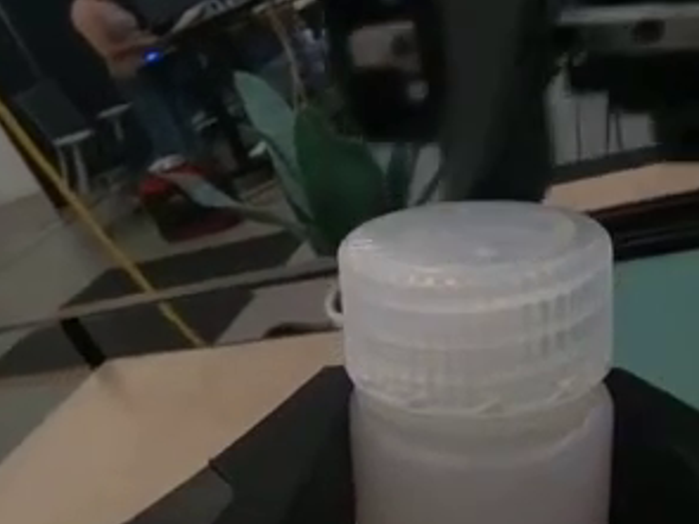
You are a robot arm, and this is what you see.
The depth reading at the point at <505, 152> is 13.1 cm.
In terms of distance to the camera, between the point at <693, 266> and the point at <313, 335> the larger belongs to the point at <693, 266>.
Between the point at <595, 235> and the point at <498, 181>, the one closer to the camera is the point at <595, 235>.
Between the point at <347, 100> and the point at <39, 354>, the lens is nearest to the point at <347, 100>.
